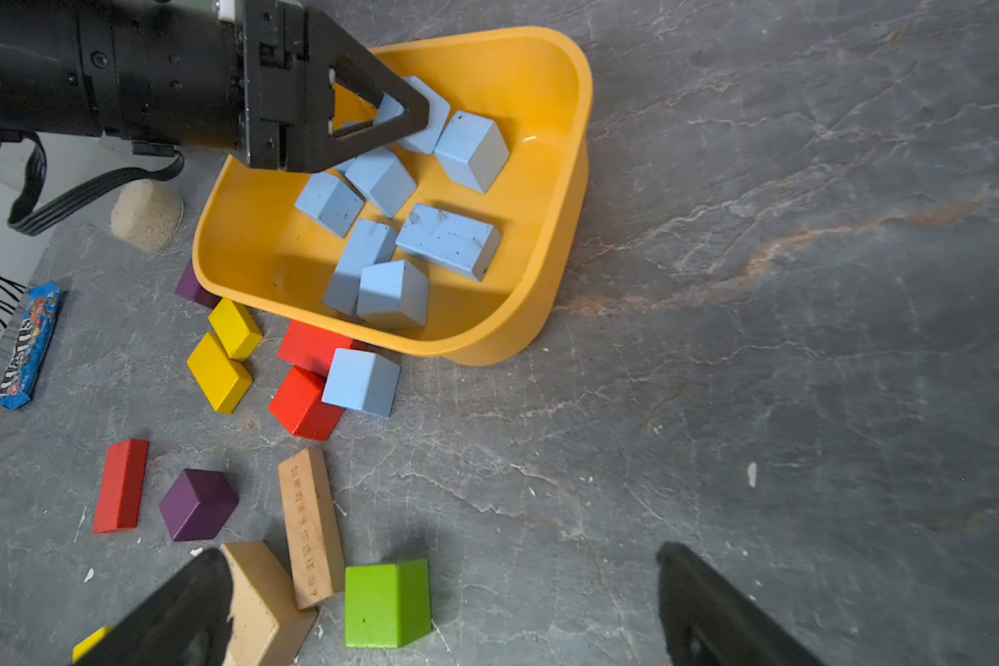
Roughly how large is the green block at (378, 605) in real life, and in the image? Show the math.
Real size: about 3.9 cm
Endpoints: (345, 607), (429, 602)
Size in the image = sqrt((429 - 345)^2 + (607 - 602)^2) = 84 px
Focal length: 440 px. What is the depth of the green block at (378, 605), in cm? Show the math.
Distance = focal length * real size / size in the image = 440 * 3.9 / 84 = 20.4 cm
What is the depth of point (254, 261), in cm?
32.8
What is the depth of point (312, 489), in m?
0.251
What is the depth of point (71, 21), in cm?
16.8
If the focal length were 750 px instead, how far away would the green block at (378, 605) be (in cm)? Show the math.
Distance = focal length * real size / size in the image = 750 * 3.9 / 84 = 34.8 cm
